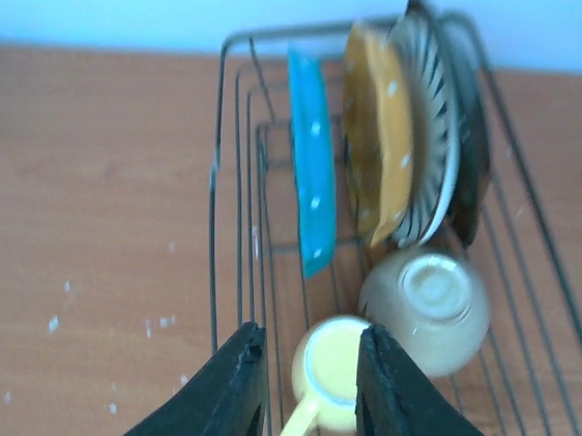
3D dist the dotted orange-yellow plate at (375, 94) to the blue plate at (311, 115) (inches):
2.2
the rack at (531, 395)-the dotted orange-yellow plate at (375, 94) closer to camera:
dotted orange-yellow plate
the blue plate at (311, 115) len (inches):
6.4
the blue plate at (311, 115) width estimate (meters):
0.026
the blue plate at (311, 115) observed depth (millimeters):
275
